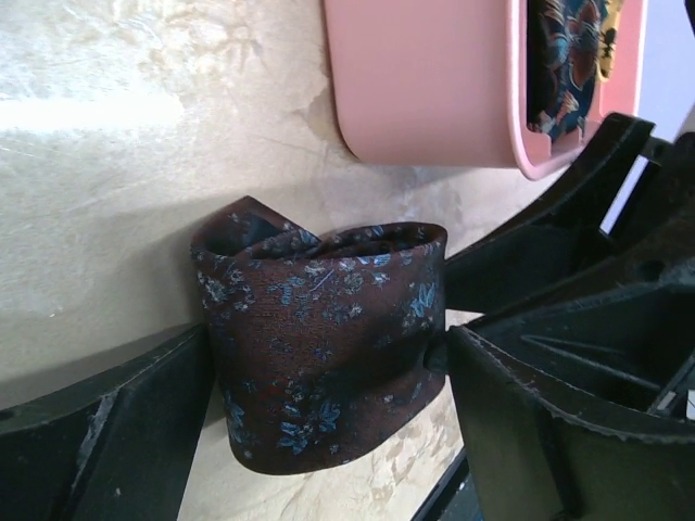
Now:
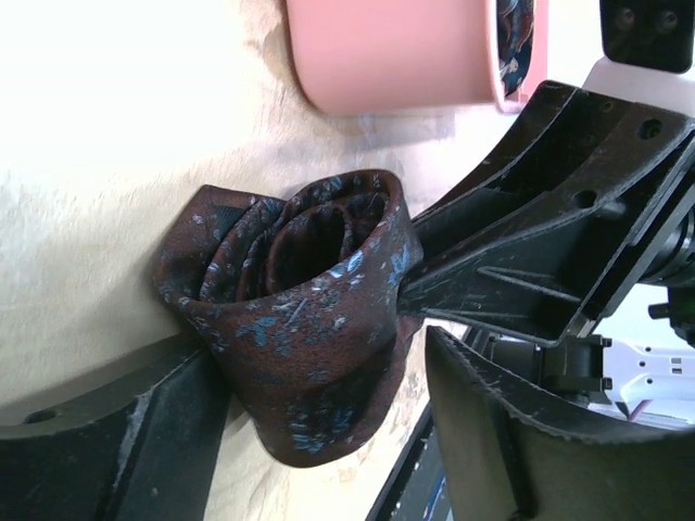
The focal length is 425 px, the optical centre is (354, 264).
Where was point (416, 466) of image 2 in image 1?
[461, 486]
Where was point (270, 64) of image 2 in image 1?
[315, 127]
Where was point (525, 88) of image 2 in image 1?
[606, 105]
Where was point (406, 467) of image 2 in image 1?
[450, 487]
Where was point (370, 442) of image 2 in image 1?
[409, 461]
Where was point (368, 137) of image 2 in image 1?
[420, 173]
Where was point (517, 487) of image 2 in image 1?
on the gripper
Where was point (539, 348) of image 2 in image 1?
hidden
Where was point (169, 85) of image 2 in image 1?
[217, 168]
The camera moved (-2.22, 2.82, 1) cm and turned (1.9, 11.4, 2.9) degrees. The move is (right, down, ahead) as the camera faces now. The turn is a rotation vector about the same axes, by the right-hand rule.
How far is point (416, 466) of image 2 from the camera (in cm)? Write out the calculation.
Same point in image 1: (461, 486)
Lens distortion: small
With the camera's turn undone = (461, 486) rotated by (-1.9, -11.4, -2.9) degrees = (387, 493)
Disparity in x = 387 − 416 = -29 px
Pixels from centre = 387 − 354 = 33 px
Depth = (focal length × move right − pixels from centre × move ahead) / disparity = (425 × (-2.22) − 33 × 1) / (-29) = (-943.5 − 33) / (-29) = -976.5 / (-29) = 33.7 cm
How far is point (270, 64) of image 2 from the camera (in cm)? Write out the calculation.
Same point in image 1: (315, 127)
Lens distortion: small
With the camera's turn undone = (315, 127) rotated by (-1.9, -11.4, -2.9) degrees = (221, 142)
Disparity in y = 142 − 64 = 78 px
Pixels from centre = 142 − 264 = -122 px
Depth = (focal length × move down − pixels from centre × move ahead) / disparity = (425 × 2.82 − (-122) × 1) / 78 = (1198.5 − (-122)) / 78 = 1320.5 / 78 = 16.9 cm
